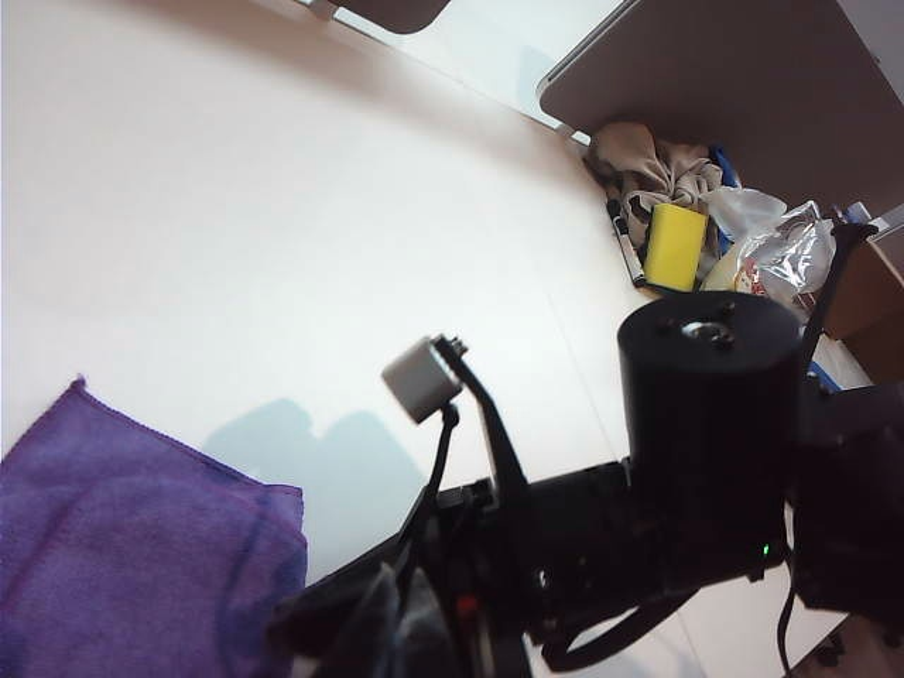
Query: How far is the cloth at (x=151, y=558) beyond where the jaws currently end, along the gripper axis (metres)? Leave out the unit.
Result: 0.14
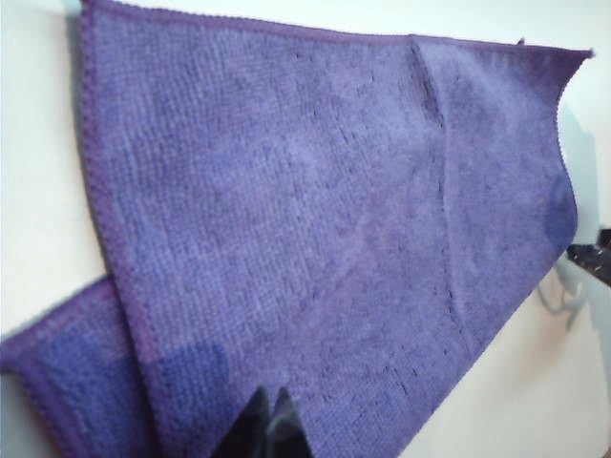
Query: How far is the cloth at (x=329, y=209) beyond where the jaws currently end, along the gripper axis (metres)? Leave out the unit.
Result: 0.08
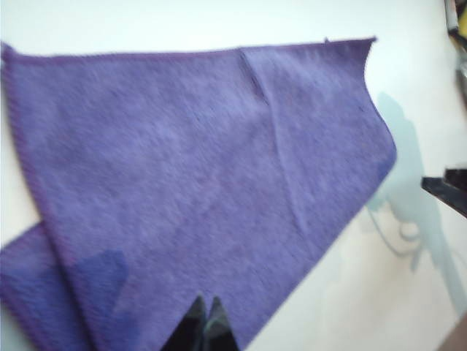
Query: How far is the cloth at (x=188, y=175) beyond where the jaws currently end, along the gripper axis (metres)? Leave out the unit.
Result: 0.10
